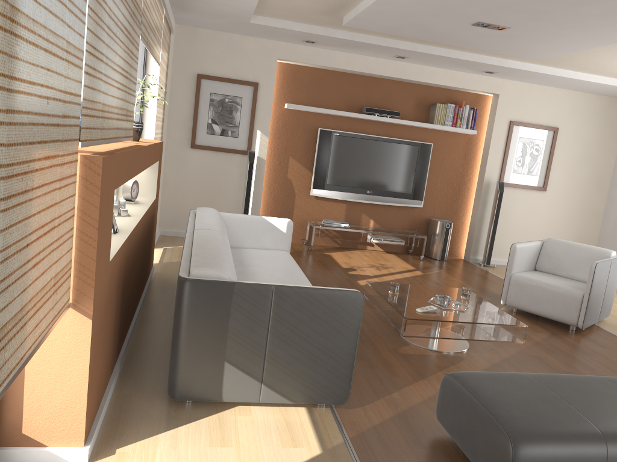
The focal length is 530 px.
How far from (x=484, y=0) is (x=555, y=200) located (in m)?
4.51

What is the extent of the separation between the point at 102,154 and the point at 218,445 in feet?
4.34

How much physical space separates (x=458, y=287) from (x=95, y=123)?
15.2ft

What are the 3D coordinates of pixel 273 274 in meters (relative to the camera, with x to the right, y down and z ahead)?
(-0.25, 0.32, 3.86)

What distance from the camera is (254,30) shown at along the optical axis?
600cm

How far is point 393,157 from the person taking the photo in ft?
23.5

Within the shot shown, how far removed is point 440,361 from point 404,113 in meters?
4.34

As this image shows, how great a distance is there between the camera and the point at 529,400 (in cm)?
237

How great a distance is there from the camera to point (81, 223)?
1941 millimetres

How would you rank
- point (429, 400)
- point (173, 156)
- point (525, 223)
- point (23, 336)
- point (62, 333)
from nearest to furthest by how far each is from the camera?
point (23, 336) → point (62, 333) → point (429, 400) → point (173, 156) → point (525, 223)

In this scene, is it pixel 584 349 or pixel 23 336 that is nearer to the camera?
pixel 23 336

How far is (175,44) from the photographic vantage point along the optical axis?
246 inches

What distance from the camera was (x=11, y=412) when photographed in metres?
2.02

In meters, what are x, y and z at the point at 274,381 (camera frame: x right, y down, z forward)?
(-0.17, 0.74, 2.63)

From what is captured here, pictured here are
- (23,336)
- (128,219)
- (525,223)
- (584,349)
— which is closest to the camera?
(23,336)

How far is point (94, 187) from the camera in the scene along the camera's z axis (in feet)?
6.32

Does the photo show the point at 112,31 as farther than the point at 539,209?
No

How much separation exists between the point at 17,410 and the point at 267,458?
39.5 inches

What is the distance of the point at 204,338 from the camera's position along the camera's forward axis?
8.28 ft

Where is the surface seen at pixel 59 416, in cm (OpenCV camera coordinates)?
(-96, 72, 206)

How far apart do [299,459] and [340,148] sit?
17.0 feet

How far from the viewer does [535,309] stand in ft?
16.1

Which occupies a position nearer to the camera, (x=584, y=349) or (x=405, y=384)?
(x=405, y=384)
